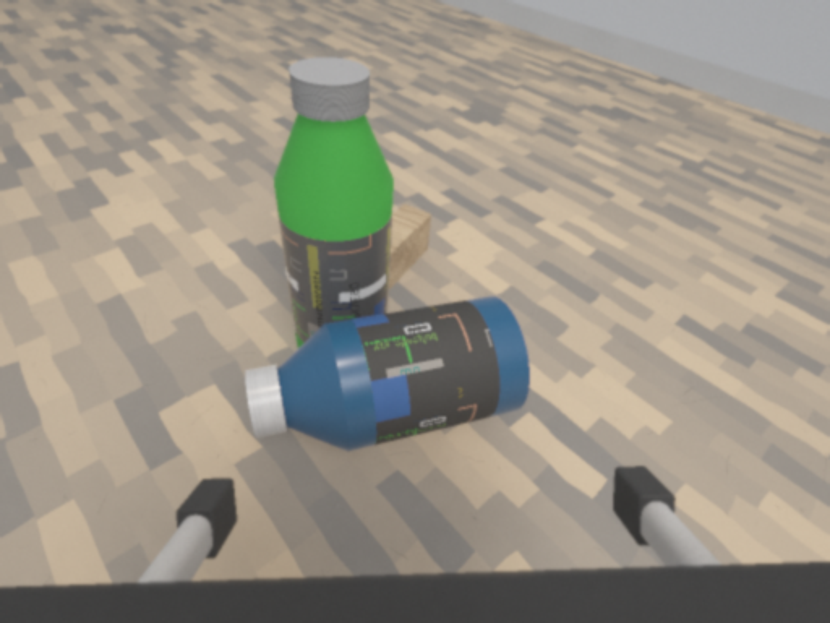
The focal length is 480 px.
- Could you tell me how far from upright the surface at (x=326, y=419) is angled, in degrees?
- ~18 deg.
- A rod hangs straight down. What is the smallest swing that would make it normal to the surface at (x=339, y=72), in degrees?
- ~0 deg.
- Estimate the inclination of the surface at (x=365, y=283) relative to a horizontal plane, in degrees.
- ~90 deg.
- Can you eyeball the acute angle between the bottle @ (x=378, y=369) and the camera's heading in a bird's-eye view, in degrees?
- ~68 deg.
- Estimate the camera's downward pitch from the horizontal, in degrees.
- ~44 deg.
